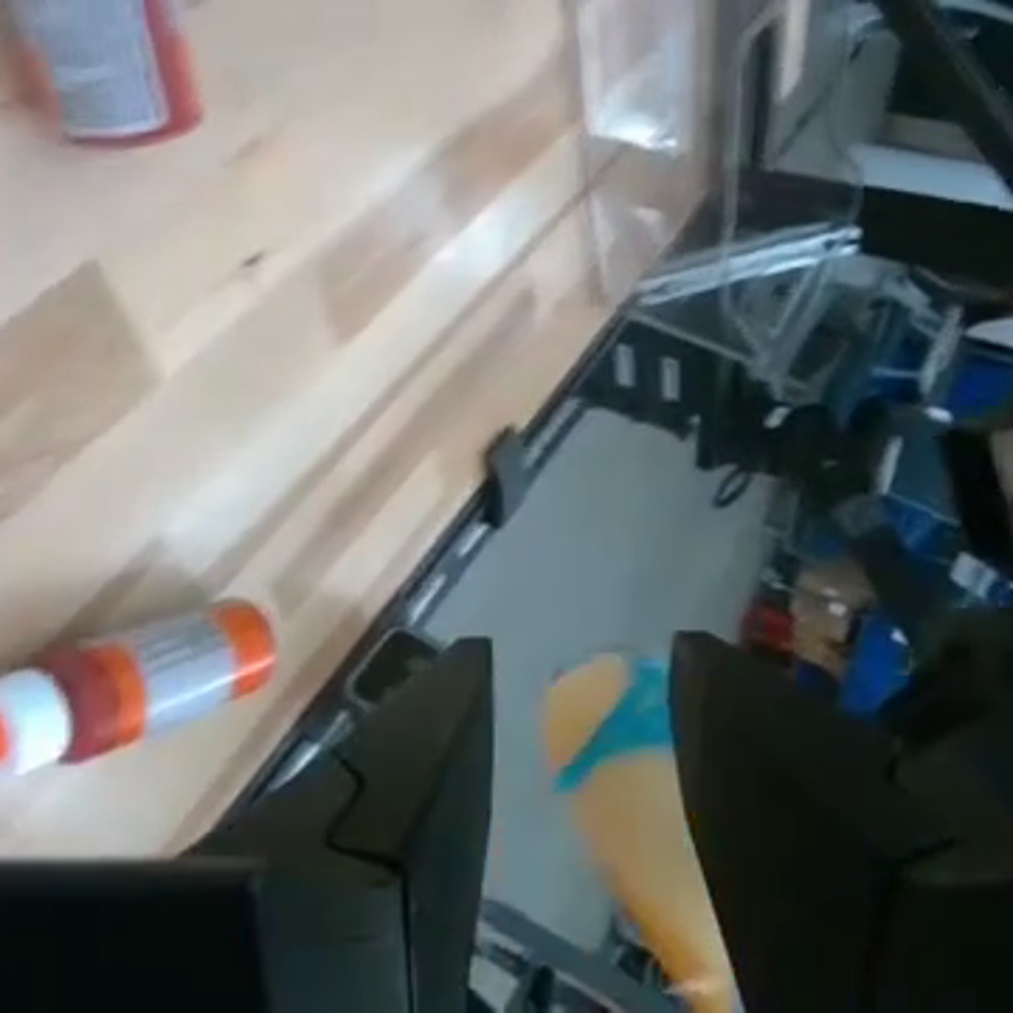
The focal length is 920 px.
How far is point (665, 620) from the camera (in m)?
4.473
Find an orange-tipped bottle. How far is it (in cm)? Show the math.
Position in the image: (113, 687)
Edges: (65, 648), (104, 751)
Size in the image = sqrt((104 - 65)^2 + (751 - 648)^2) = 110 px
Physical size: about 3.2 cm
Distance from the camera = focal length * physical size / size in the image = 920 * 3.2 / 110 = 26.8 cm
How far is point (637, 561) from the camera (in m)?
3.786
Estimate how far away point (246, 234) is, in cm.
29.3
